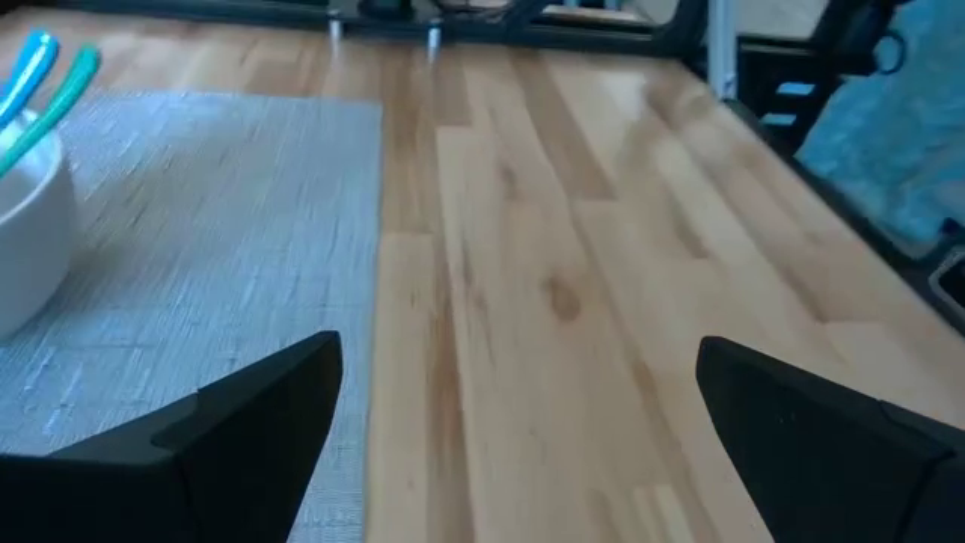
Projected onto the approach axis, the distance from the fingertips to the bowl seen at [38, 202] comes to 9.0 cm.
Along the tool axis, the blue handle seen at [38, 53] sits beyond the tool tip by 15.0 cm.
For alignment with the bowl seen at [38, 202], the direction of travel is left.
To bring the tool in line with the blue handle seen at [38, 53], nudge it left.
